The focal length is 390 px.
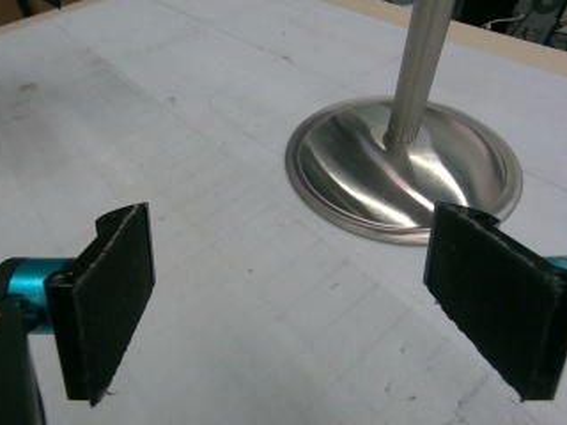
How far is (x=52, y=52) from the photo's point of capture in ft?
1.348

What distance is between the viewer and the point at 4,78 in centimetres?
37.2

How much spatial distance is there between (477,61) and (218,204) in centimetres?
26.9

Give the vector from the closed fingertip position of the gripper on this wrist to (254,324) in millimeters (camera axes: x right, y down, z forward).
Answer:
(-13, 48, 73)

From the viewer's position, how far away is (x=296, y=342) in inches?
7.03

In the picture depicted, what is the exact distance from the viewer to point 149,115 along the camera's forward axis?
0.314 meters

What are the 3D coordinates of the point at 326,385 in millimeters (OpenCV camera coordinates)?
(18, 73, 166)

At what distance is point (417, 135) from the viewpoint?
263mm

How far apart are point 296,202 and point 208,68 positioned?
0.656 ft

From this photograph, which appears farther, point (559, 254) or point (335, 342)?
point (559, 254)

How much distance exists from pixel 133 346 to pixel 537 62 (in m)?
0.385

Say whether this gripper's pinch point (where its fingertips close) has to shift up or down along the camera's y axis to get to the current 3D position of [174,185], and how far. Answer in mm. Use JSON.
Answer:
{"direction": "up", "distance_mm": 25}

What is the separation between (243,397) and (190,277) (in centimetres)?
6.9

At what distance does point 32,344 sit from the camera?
0.587ft

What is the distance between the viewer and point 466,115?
11.16 inches

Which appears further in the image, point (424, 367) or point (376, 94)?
point (376, 94)

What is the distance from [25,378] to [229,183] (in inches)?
8.36

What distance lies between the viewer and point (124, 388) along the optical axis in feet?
0.541

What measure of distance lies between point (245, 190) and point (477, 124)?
16.6 cm

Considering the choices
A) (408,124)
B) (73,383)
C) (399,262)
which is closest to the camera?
(73,383)

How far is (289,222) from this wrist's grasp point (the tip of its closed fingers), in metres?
0.117

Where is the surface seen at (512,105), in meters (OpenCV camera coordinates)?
(0.170, -0.080, 0.302)

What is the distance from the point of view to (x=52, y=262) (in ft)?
0.236

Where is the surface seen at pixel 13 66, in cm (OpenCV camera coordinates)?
(-29.3, -15.9, 39.0)

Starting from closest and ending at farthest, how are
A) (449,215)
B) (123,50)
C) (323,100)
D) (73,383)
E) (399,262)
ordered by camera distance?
1. (73,383)
2. (449,215)
3. (399,262)
4. (323,100)
5. (123,50)

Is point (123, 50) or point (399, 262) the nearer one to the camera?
point (399, 262)

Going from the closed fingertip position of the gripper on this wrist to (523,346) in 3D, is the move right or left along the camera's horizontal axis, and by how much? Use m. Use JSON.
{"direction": "right", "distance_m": 0.046}
